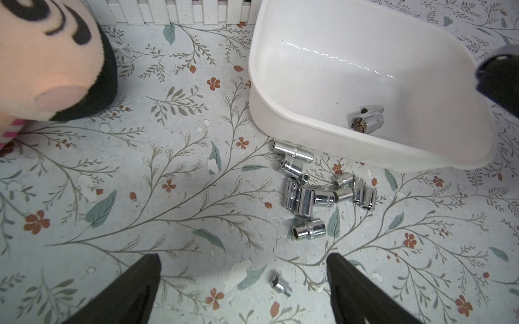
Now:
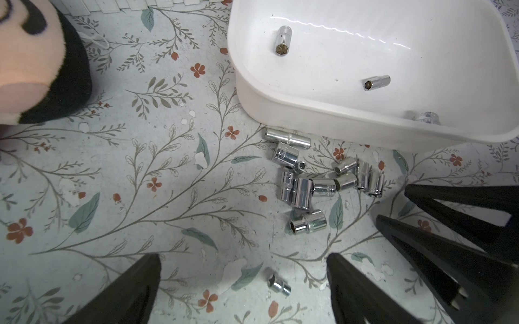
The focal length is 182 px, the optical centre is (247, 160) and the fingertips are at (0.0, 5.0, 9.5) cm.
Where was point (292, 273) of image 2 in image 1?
[293, 276]
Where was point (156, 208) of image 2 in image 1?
[169, 208]
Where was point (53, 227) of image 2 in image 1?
[69, 220]
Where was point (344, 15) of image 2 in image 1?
[348, 47]
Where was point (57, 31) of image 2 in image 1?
[98, 42]
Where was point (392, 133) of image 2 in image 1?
[384, 154]
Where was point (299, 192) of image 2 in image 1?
[302, 201]
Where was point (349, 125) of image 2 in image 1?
[348, 144]
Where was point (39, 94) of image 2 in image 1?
[78, 97]
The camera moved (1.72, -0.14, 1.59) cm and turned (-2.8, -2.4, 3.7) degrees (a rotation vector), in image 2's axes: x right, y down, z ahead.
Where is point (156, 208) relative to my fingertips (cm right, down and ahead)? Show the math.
In image 1: (169, 208)
Lens distortion: small
Without the rotation = (169, 208) rotated by (2.8, 2.4, -3.7) degrees = (182, 202)
Parallax in x = 182 − 156 = 26 px
Pixels from centre = 182 − 247 = -65 px
Depth = (focal length × move right − pixels from centre × move ahead) ÷ parallax = (182 × 1.72 − (-65) × 1.59) ÷ 26 = (313.04 − (-103.35)) ÷ 26 = 416.39 ÷ 26 = 16.0 cm
Right of the camera ≈ -8.0 cm
Down from the camera ≈ 3.9 cm
From the fingertips = (right, down, depth) − fingertips = (-8.0, 3.9, 16.0) − (0.0, 5.0, 9.5) = (-8.0, -1.1, 6.5) cm
Would the fingertips close on that exact spot? no
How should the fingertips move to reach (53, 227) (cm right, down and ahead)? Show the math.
In image 1: (69, 220)
Lens distortion: small
Without the rotation = (69, 220) rotated by (2.8, 2.4, -3.7) degrees = (90, 219)
Parallax in x = 90 − 53 = 37 px
Pixels from centre = 90 − 247 = -157 px
Depth = (focal length × move right − pixels from centre × move ahead) ÷ parallax = (182 × 1.72 − (-157) × 1.59) ÷ 37 = (313.04 − (-249.63)) ÷ 37 = 562.67 ÷ 37 = 15.2 cm
Right of the camera ≈ -16.3 cm
Down from the camera ≈ 5.3 cm
From the fingertips = (right, down, depth) − fingertips = (-16.3, 5.3, 15.2) − (0.0, 5.0, 9.5) = (-16.3, 0.3, 5.7) cm
Would the fingertips close on that exact spot? no
